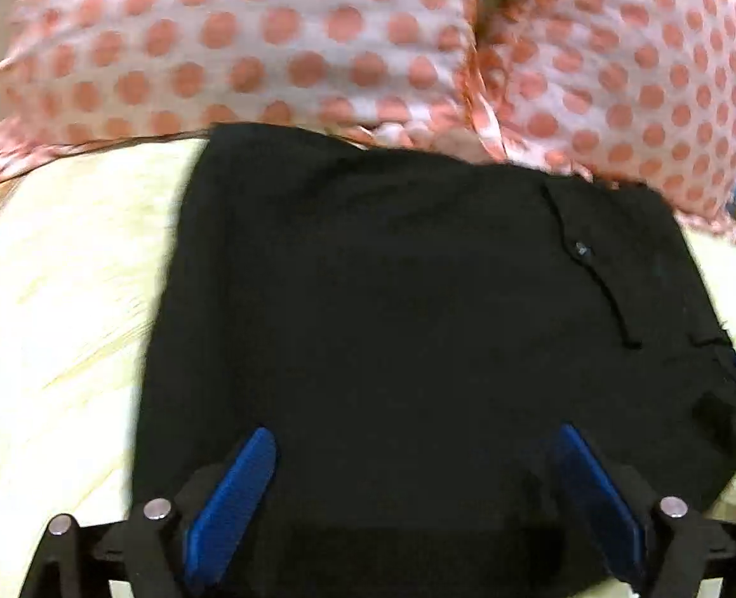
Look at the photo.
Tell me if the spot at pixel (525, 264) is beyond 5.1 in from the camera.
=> yes
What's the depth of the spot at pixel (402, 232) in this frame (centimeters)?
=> I'd estimate 18.2 cm.
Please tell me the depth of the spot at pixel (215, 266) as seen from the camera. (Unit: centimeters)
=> About 14.3 cm from the camera.
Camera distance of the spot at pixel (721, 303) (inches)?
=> I'd say 10.1 in.
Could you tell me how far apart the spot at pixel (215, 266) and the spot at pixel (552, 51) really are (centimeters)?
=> They're about 34.6 cm apart.
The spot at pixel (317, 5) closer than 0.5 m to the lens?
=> yes
